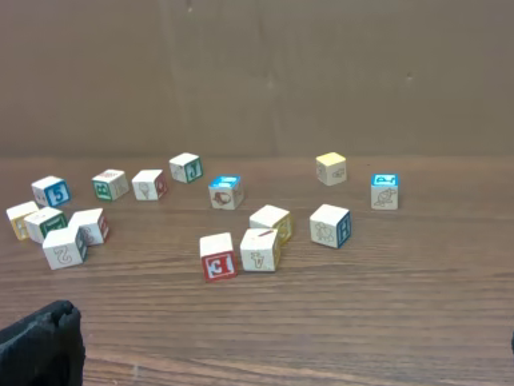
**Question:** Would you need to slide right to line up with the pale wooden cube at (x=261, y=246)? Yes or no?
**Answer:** No.

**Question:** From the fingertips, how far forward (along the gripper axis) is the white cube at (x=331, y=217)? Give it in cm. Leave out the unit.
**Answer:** 30

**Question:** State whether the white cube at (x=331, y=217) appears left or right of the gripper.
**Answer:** right

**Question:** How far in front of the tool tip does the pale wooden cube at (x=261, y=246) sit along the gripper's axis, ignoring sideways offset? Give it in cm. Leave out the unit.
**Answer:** 26

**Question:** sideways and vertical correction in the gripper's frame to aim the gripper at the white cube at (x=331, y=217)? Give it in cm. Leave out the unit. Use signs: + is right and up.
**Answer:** 2, -15

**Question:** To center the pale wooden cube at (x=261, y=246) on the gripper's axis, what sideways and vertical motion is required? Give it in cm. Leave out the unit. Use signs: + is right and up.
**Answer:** -5, -16

